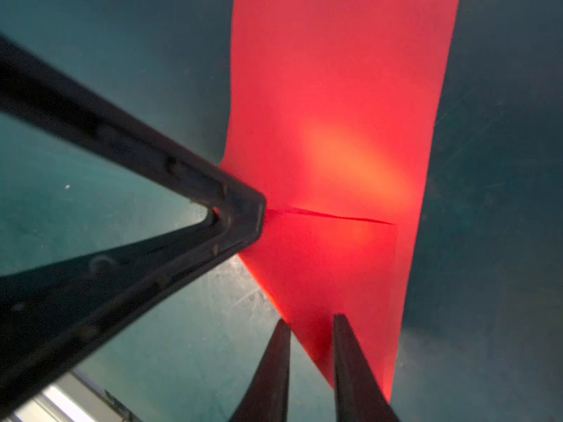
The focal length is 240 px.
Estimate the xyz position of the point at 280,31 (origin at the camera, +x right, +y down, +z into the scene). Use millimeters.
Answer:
(0, -82, 111)

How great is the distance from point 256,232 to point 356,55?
0.281 ft

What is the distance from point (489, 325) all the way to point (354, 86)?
0.388 ft

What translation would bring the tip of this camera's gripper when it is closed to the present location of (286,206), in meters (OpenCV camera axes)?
(-0.006, -0.048, 0.022)

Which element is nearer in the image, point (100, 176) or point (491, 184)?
point (491, 184)

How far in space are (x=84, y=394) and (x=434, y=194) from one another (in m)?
0.243

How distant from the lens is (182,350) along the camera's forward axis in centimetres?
14.9

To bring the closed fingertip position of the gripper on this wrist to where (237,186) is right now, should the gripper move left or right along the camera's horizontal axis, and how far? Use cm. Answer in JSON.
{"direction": "left", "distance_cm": 2.3}

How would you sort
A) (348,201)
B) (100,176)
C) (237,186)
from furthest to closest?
1. (100,176)
2. (348,201)
3. (237,186)

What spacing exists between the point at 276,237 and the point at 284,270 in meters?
0.016

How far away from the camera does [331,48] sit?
0.341ft

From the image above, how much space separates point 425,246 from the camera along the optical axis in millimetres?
104

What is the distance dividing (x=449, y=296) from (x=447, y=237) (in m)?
0.026

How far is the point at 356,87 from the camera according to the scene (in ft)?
0.337

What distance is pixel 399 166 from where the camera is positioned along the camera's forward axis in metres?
0.102

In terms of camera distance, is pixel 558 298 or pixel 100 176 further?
pixel 100 176

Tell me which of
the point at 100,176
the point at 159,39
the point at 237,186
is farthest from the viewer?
the point at 100,176

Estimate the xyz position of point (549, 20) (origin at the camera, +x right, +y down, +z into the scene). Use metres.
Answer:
(0.110, -0.073, 0.081)

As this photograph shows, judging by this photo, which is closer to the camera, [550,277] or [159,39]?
[550,277]

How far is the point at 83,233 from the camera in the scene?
0.161 meters

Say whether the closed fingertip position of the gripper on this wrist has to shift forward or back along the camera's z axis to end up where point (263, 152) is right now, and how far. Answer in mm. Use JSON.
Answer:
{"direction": "forward", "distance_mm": 24}

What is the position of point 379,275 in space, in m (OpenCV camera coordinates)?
(0.046, 0.028, 0.108)

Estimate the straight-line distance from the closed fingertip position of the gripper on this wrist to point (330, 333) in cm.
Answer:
1.3

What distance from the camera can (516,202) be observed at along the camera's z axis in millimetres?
92

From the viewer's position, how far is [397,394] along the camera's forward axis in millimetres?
115

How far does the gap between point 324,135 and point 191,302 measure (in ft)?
0.374

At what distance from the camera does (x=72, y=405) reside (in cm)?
17.9
